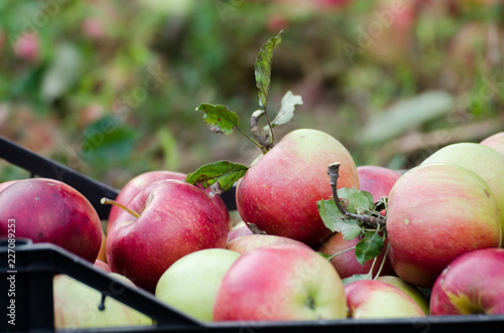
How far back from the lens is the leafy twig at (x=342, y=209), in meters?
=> 0.548 m.
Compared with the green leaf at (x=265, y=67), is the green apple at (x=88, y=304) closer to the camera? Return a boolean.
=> True
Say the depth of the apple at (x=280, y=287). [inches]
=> 18.4 in.
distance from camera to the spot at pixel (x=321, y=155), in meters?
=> 0.596 m.
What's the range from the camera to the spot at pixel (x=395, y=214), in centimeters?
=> 53.0 cm.
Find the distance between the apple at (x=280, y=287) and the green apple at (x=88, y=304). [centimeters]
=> 11.5 cm.
